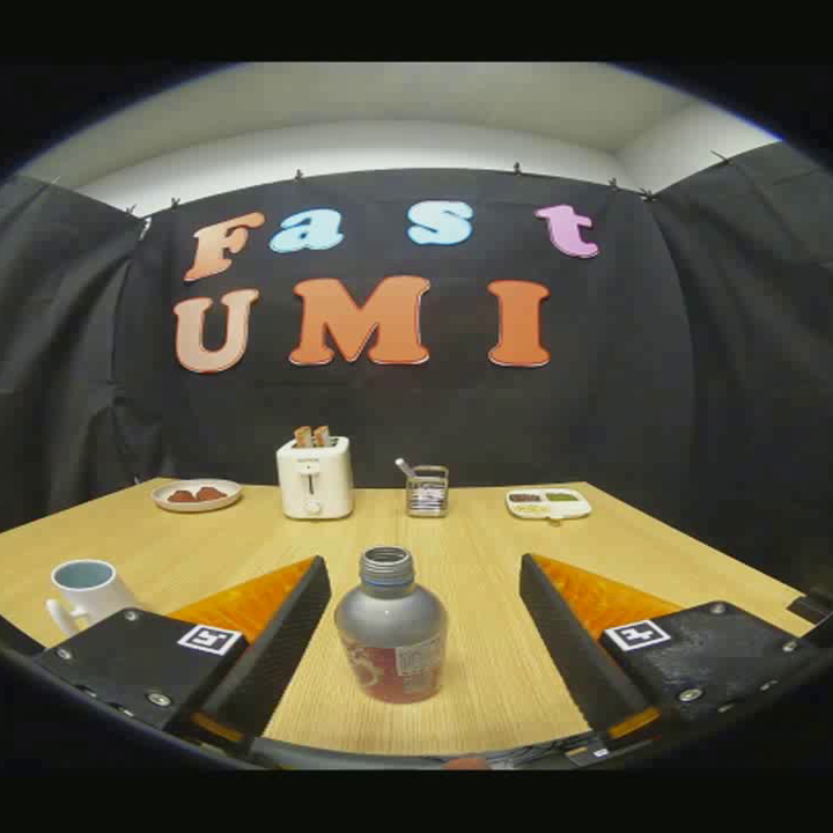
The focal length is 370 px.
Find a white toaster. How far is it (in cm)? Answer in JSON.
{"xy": [312, 466], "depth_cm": 71.3}
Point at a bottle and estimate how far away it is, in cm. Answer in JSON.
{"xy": [389, 611], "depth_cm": 20.6}
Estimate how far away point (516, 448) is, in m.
1.00
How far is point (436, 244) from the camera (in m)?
0.95
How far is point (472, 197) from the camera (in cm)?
93.0
